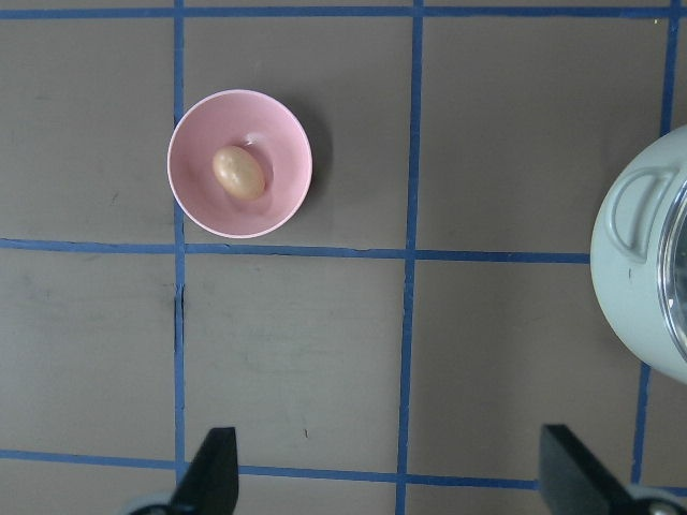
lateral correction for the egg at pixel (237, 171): left
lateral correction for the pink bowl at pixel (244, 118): left
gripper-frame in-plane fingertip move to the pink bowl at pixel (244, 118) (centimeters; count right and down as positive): [-11, -16]
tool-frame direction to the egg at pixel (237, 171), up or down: up
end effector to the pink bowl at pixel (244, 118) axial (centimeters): 34
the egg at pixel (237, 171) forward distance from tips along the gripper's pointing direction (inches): 14
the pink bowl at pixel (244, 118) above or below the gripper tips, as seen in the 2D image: above
